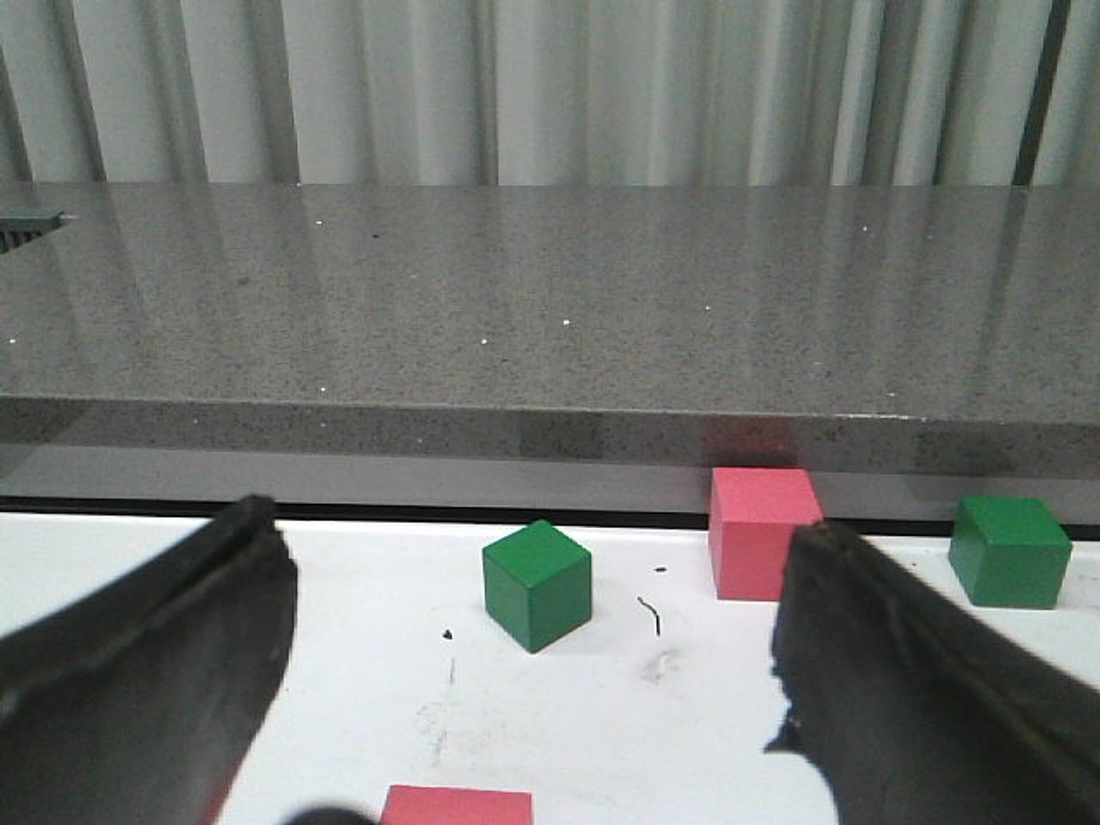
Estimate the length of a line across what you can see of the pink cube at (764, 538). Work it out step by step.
Physical span ≈ 8.2 cm
Endpoints: (764, 468), (764, 598)
Span in the image = 598 − 468 = 130 px
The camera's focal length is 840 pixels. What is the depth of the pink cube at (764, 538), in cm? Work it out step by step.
Distance from the camera = focal length × physical span / span in the image = 840 × 8.2 / 130 = 53.0 cm
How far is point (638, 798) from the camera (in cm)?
40.8
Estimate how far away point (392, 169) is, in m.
1.189
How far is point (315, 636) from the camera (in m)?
0.508
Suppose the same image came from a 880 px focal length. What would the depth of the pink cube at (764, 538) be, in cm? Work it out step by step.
Distance from the camera = focal length × physical span / span in the image = 880 × 8.2 / 130 = 55.5 cm
